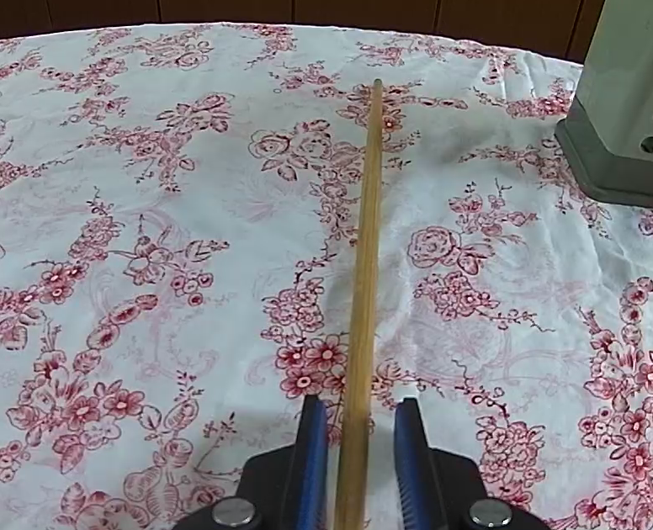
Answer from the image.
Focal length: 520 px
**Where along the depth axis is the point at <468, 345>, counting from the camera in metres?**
That's 0.144 m.

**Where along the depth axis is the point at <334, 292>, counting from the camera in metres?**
That's 0.155 m.

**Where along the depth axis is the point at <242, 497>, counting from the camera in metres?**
That's 0.083 m.

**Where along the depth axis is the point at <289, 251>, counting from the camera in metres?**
That's 0.165 m.

